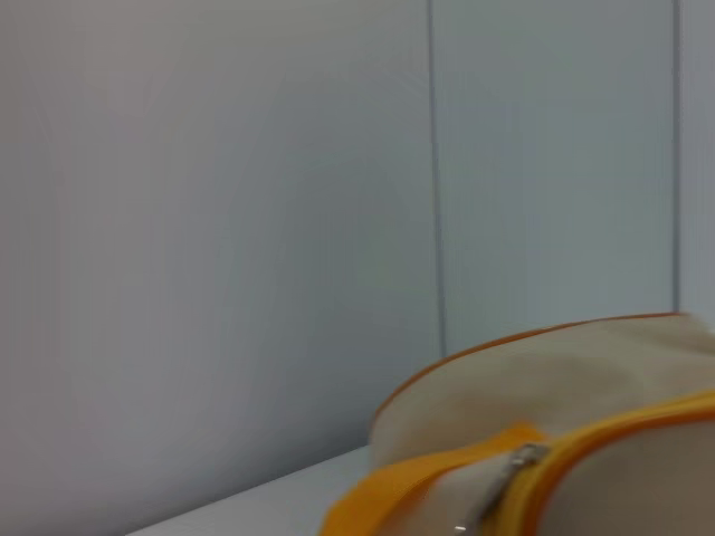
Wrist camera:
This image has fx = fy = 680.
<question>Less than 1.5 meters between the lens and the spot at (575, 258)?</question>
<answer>Yes</answer>
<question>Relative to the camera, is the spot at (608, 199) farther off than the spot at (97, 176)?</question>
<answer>Yes</answer>
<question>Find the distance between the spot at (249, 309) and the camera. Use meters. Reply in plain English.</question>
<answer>0.469 meters.</answer>
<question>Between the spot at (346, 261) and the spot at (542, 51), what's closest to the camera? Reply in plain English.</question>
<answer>That would be the spot at (346, 261).</answer>
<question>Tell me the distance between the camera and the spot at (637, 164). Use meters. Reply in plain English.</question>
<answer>It's roughly 0.681 meters from the lens.</answer>
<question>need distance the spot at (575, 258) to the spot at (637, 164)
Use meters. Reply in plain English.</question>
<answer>The distance is about 0.117 meters.</answer>
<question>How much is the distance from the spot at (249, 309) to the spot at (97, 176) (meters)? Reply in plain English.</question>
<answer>Roughly 0.131 meters.</answer>
